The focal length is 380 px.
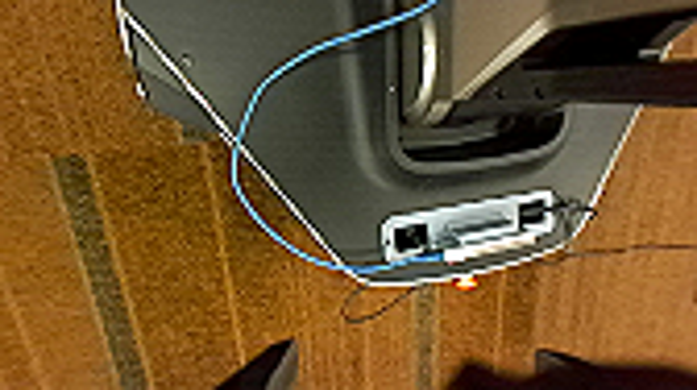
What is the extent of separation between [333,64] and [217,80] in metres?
0.11

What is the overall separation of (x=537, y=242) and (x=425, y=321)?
48.9cm

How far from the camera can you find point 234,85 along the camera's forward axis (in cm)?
34.1

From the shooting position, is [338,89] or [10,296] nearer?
[338,89]

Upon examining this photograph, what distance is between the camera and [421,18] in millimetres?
293

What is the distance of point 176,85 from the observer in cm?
34.7

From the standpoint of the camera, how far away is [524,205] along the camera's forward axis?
0.45 meters

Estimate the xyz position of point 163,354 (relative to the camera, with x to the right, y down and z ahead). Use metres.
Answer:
(-0.362, 0.314, 0.739)

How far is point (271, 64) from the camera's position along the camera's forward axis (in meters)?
0.34

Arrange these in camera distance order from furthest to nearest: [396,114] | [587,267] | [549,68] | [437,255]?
[587,267] → [437,255] → [396,114] → [549,68]

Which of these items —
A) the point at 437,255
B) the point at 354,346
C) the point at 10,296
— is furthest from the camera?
the point at 354,346

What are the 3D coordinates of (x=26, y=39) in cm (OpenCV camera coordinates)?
(-46.6, -22.7, 54.5)

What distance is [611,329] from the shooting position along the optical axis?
1069mm

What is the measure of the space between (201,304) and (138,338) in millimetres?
130

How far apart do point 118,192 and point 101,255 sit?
0.391ft

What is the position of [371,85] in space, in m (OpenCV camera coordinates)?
(0.022, -0.104, 0.353)

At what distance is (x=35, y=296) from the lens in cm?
65.0

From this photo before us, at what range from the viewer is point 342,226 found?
0.39 metres

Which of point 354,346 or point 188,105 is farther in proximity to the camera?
point 354,346

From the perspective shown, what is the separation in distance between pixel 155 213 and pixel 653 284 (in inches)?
50.82

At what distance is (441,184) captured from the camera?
41.0 cm

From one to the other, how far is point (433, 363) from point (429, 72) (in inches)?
32.50

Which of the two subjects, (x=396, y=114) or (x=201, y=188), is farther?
(x=201, y=188)
